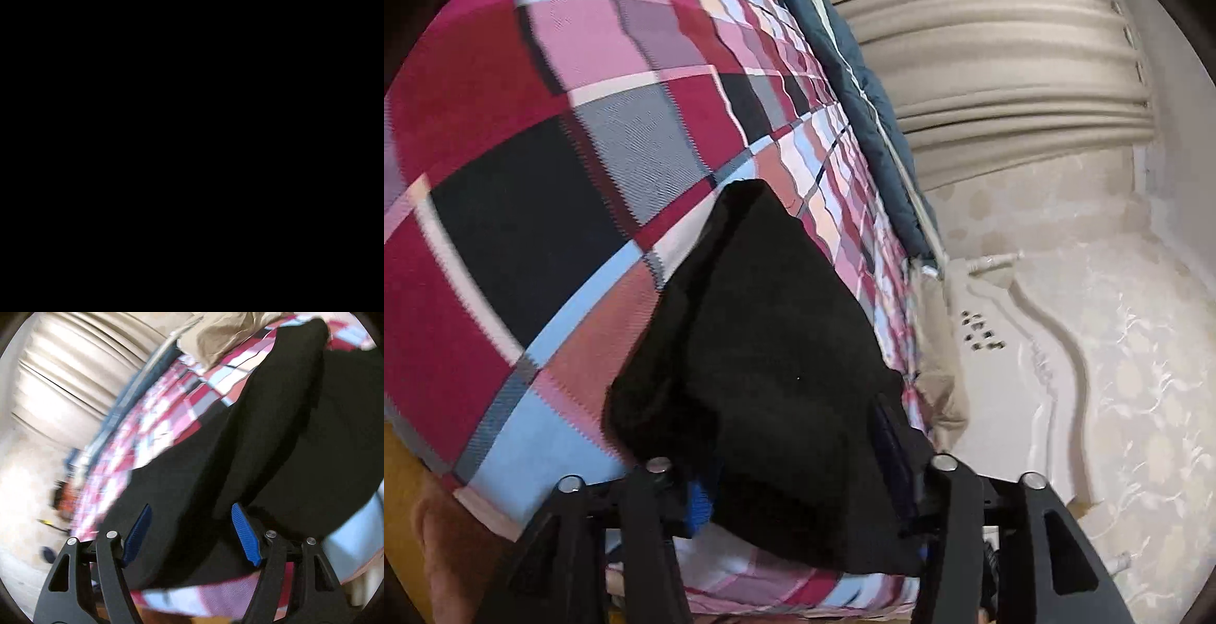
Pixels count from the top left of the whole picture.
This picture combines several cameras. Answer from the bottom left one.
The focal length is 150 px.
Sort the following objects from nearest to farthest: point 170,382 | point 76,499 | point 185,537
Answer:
point 185,537 < point 170,382 < point 76,499

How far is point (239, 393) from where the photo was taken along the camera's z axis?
0.22 meters

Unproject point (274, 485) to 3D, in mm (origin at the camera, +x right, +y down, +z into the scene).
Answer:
(81, 18, 127)

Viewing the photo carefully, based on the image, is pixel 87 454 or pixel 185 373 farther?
pixel 87 454

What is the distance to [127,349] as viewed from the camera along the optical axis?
1.01 metres

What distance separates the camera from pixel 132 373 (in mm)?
1231

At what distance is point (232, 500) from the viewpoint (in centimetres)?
14.5

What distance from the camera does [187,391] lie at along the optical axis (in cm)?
39.0

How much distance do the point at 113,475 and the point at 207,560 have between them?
52.3 cm

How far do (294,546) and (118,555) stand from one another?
0.10m

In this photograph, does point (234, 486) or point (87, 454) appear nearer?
point (234, 486)

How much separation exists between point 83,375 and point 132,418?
3.856 feet

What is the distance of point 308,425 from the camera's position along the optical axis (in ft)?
0.39

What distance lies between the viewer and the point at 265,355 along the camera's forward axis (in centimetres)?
21.1

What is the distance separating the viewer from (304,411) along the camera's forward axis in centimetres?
12.0

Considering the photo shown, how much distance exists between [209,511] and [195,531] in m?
0.03

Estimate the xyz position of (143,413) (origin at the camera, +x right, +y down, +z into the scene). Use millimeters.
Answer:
(-226, -245, 628)
